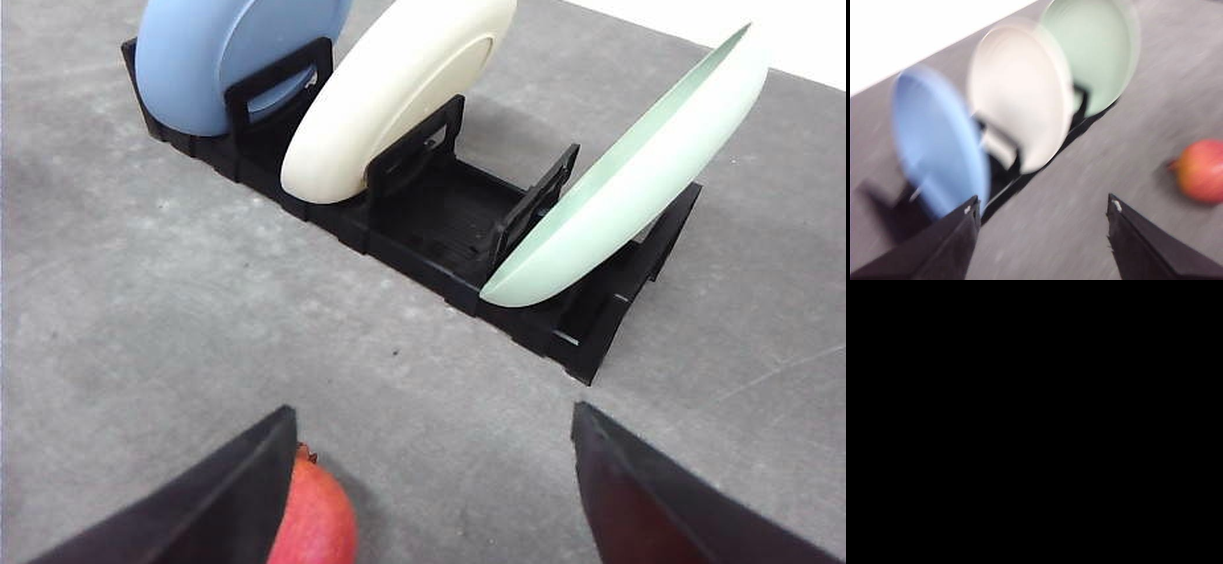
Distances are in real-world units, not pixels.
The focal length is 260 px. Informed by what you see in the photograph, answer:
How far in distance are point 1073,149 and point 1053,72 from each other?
0.160 meters

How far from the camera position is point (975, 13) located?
722 mm

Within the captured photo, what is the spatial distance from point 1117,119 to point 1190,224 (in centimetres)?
21.0

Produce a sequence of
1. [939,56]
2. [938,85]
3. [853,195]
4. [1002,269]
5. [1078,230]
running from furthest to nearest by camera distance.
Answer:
[939,56] → [853,195] → [1078,230] → [1002,269] → [938,85]

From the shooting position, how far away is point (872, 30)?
567mm

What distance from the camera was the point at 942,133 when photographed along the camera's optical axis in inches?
13.80

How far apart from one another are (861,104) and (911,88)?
0.343m

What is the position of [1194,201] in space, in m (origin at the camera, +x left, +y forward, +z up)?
(-0.205, 0.363, -0.085)

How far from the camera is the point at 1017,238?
13.92 inches

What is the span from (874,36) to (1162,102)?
2.019 ft

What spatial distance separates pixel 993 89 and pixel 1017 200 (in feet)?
0.579

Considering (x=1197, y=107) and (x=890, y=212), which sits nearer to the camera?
(x=890, y=212)

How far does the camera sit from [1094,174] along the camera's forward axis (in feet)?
1.344

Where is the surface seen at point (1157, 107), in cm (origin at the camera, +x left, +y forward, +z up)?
(-21.1, 49.7, 6.1)

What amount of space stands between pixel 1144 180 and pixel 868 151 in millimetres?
481

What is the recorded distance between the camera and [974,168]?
0.851 feet

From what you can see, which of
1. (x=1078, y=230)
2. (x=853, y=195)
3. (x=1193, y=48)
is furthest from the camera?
(x=1193, y=48)

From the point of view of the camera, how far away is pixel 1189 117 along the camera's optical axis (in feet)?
1.548

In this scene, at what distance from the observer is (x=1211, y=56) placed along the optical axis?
586mm

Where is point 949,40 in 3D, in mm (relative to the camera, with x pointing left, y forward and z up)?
(252, 708, 262)

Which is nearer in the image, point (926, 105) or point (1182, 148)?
point (926, 105)

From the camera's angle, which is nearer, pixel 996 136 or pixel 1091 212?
pixel 1091 212

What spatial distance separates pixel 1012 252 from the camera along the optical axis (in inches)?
13.43
